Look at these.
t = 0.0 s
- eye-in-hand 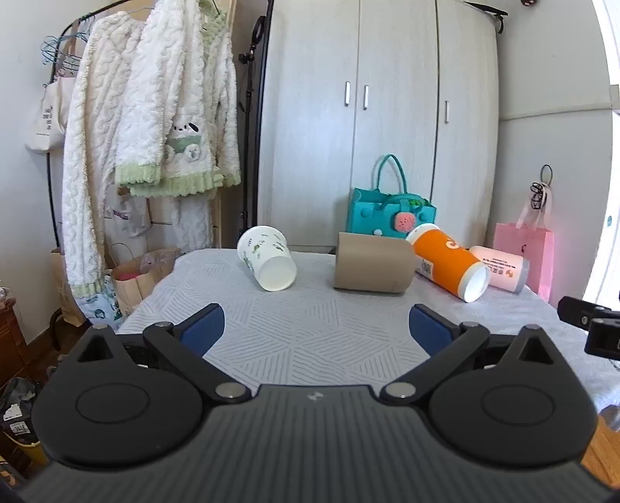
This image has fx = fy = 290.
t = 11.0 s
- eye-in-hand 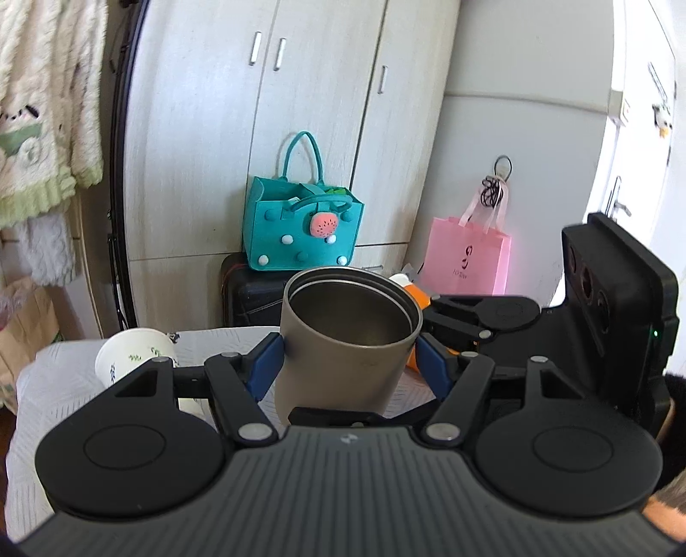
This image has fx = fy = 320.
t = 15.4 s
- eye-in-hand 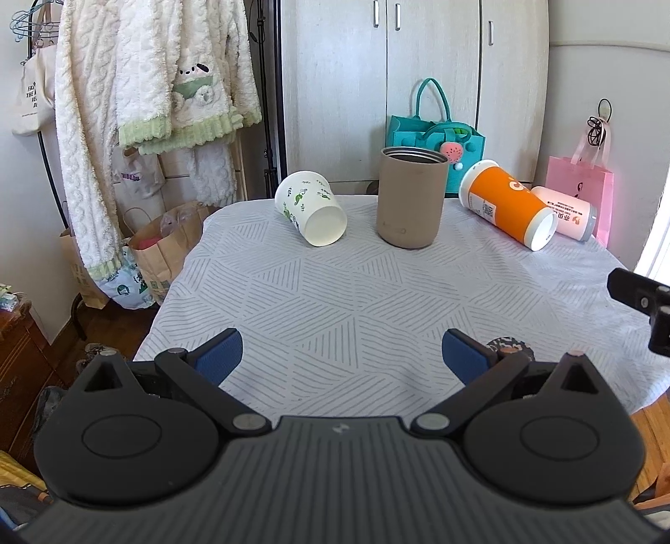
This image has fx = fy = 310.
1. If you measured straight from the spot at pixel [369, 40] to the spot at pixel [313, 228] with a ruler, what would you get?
around 83.5 cm
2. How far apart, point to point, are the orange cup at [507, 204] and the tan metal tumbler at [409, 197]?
around 15.2 cm
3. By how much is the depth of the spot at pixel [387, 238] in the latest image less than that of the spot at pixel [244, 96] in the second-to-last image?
38.3 cm
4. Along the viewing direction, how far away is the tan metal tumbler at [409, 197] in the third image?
around 31.9 cm
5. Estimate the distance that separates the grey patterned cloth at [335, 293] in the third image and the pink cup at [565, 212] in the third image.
around 36.1 cm
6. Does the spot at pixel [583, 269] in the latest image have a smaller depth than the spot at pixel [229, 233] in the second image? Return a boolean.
true
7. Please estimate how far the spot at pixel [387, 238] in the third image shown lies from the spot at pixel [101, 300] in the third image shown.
around 124.3 cm
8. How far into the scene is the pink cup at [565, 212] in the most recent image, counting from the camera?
around 36.8 cm
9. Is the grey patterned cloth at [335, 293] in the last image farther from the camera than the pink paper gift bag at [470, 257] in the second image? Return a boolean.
false
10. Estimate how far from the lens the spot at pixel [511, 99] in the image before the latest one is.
around 85.2 cm
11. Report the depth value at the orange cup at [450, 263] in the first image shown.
around 38.3 cm
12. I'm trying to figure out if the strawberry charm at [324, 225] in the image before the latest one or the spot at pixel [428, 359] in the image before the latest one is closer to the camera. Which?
the spot at pixel [428, 359] in the image before the latest one
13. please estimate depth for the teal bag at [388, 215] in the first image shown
around 91.8 cm
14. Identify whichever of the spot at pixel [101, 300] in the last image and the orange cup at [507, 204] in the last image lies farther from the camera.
the spot at pixel [101, 300] in the last image
